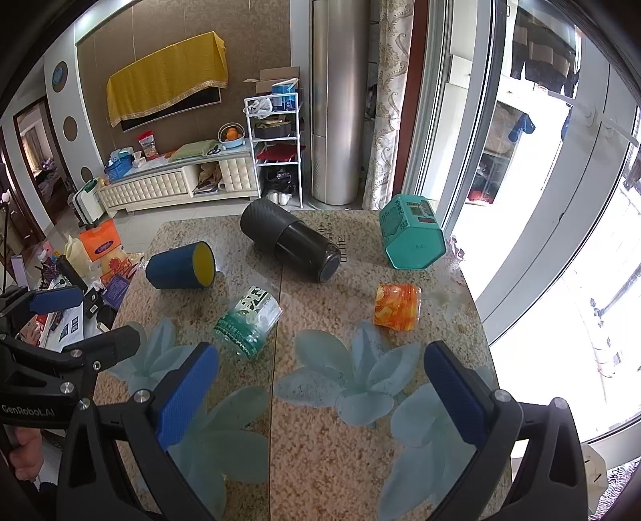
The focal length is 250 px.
Distance of the point at (410, 126) from camera < 3 feet?
Answer: No
The point at (512, 290) — depth? No need to be exact. Reply in plain English.
Answer: Relative to the camera, the point at (512, 290) sits at a depth of 2 feet.
Judging from the image, how far is the point at (242, 404) from the point at (380, 182)? No need to be exact. Reply in plain English.
Answer: The direct distance between the point at (242, 404) and the point at (380, 182) works out to 5 feet.
I'm trying to figure out if the point at (380, 182) or the point at (469, 124) is closer to the camera. Which? Reply in plain English.
Answer: The point at (380, 182) and the point at (469, 124) differ in depth, and the closer of them is the point at (469, 124).
what depth is the point at (242, 404) at
No need to be exact. Reply in plain English.
Answer: In camera coordinates, the point at (242, 404) has a depth of 1 foot.
